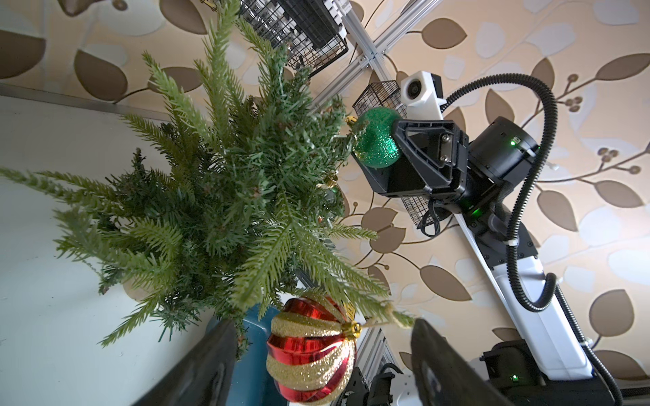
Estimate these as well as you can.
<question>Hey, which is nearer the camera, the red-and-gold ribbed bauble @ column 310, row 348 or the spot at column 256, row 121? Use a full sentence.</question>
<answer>Comparing the red-and-gold ribbed bauble @ column 310, row 348 with the spot at column 256, row 121, the nearer to the camera is the red-and-gold ribbed bauble @ column 310, row 348.</answer>
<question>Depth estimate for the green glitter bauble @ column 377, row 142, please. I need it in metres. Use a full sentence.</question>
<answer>The distance between the lens and the green glitter bauble @ column 377, row 142 is 0.237 metres.</answer>
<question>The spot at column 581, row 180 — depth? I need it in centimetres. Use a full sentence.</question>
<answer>The z-distance from the camera to the spot at column 581, row 180 is 52.8 centimetres.</answer>
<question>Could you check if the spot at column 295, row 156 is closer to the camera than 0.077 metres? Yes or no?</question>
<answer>no</answer>
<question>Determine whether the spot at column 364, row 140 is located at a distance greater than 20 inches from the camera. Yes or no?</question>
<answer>no</answer>
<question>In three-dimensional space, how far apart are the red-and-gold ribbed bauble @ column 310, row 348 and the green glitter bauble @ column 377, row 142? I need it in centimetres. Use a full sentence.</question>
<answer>Going straight from the red-and-gold ribbed bauble @ column 310, row 348 to the green glitter bauble @ column 377, row 142 covers 18.5 centimetres.</answer>
